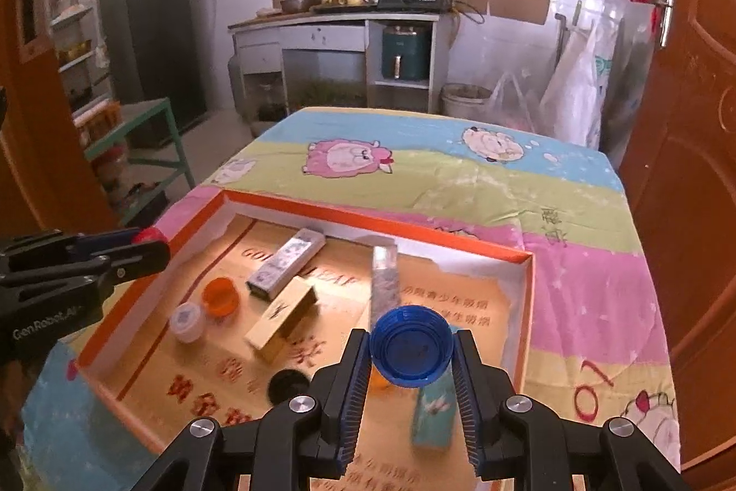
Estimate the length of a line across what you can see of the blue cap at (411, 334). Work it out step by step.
Actual span ≈ 3.0 cm
Opposite edges: (411, 305), (411, 387)
Apparent span = 387 - 305 = 82 px
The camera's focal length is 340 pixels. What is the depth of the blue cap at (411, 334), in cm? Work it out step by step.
Distance = focal length * actual span / apparent span = 340 * 3.0 / 82 = 12.4 cm
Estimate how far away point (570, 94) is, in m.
1.10
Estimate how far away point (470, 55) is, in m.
1.67
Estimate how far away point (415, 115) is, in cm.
52.1
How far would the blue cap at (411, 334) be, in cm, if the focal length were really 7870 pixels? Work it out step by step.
Distance = focal length * actual span / apparent span = 7870 * 3.0 / 82 = 287.9 cm
